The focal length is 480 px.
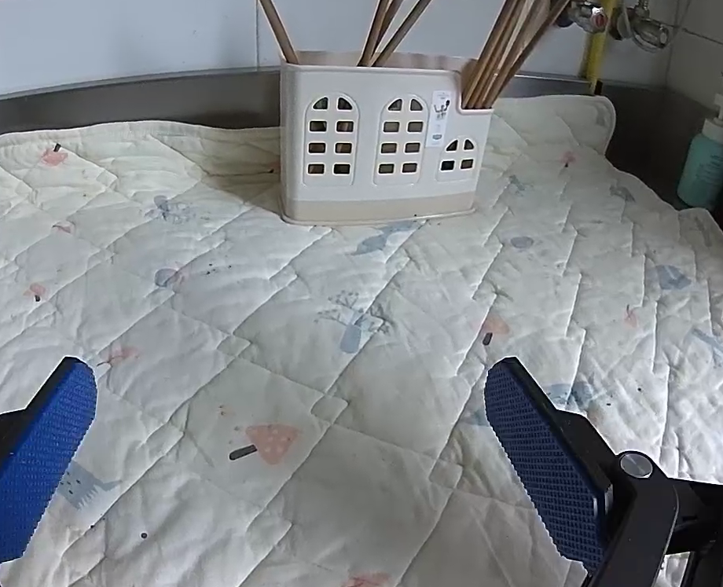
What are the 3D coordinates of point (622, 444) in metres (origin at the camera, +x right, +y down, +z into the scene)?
(0.163, 0.097, 0.258)

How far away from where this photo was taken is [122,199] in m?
0.427

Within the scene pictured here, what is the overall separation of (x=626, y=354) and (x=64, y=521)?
36.7 centimetres

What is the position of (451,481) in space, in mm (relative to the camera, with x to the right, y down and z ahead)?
(49, 99, 238)

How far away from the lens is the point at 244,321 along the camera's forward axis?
317mm

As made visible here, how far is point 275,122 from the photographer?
46.9 centimetres

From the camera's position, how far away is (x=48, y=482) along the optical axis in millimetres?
79

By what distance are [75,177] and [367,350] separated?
0.339m

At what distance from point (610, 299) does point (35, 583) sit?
1.406 ft

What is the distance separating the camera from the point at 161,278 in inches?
13.48

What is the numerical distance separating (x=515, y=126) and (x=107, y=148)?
466mm

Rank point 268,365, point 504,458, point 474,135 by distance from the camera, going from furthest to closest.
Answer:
1. point 474,135
2. point 268,365
3. point 504,458

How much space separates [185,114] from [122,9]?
0.128m

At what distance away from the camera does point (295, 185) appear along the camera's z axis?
1.332ft

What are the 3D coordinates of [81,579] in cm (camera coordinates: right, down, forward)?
(-11.7, 13.6, 16.4)

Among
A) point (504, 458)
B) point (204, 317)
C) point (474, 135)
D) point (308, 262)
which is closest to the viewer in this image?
point (504, 458)

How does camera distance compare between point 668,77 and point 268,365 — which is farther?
point 668,77

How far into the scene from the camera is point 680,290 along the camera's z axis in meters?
0.385

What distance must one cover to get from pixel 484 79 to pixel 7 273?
17.06 inches

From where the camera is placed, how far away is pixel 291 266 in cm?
37.2

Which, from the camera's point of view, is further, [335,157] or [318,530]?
[335,157]

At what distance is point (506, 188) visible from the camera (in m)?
0.520

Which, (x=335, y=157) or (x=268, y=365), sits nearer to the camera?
(x=268, y=365)
